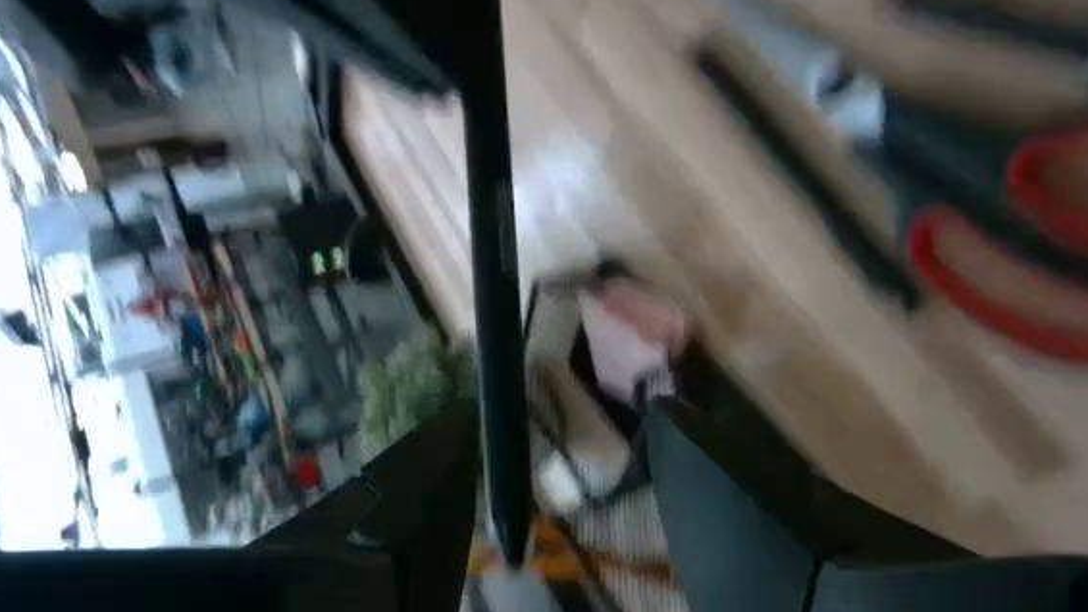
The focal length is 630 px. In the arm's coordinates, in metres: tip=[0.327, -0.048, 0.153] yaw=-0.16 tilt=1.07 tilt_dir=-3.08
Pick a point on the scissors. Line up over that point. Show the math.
Scissors: pixel (1017, 255)
Going straight down, the gripper lands at: (1049, 244)
Offset right in the picture ≈ -0.005 m
Offset up in the picture ≈ -0.006 m
Picture right, in the arm's axes = (cos(yaw), sin(yaw)) = (cos(-0.16), sin(-0.16)) = (0.987, -0.159)
Picture up, in the arm's axes = (-sin(yaw), cos(yaw)) = (0.159, 0.987)
Move = offset right × picture right + offset up × picture up = -0.005 × (0.987, -0.159) + (-0.006) × (0.159, 0.987) = (-0.006, -0.005) m
Target = tip + move = (0.327, -0.048) + (-0.006, -0.005) = (0.321, -0.053) m
Length of the move = √((-0.006)² + (-0.005)²) = 0.008 m
Lined up before moving (within 0.02 m)? 0.008 < 0.02, so yes
